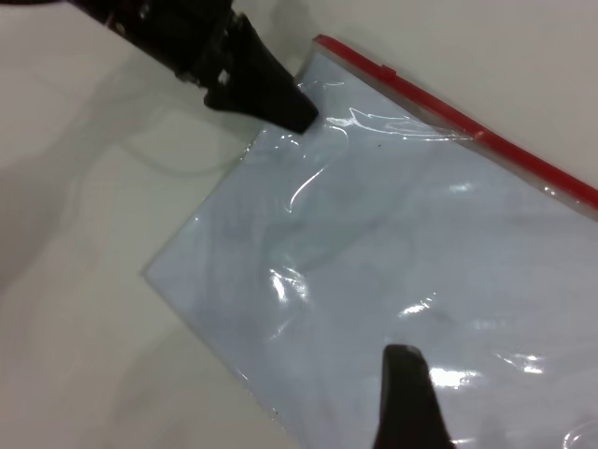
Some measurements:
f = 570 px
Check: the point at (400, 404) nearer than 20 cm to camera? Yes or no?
yes
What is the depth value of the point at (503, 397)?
32 cm
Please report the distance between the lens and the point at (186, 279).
42 cm
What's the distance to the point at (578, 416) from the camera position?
30 cm
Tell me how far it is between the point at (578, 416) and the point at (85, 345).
33 cm
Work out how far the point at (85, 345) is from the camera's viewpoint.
43 cm
